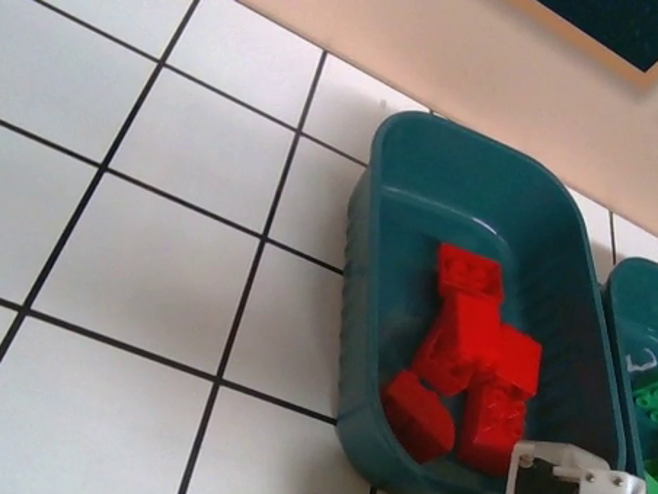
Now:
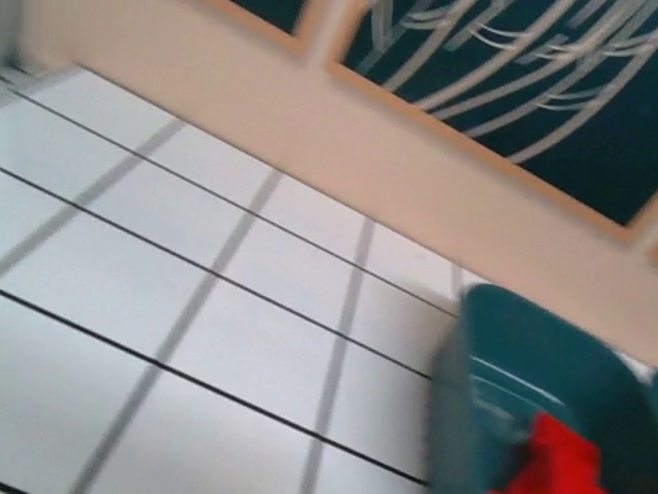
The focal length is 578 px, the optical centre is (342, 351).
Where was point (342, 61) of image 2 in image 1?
out of view
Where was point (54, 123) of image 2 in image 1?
out of view
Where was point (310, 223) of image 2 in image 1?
[240, 69]
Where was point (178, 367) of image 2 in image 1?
[48, 311]
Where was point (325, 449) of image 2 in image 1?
[222, 394]
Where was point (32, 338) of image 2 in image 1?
out of view
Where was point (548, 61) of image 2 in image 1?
out of view
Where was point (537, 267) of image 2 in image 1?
[528, 116]
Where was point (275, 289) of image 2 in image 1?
[182, 180]
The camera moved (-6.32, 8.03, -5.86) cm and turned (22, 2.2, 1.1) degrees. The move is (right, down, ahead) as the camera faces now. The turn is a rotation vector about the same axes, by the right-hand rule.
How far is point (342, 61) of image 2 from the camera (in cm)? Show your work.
Same point in image 1: out of view, so can't triangulate
Depth ~ 48.8 cm
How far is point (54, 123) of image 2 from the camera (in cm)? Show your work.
Same point in image 1: out of view, so can't triangulate
Depth ~ 43.5 cm
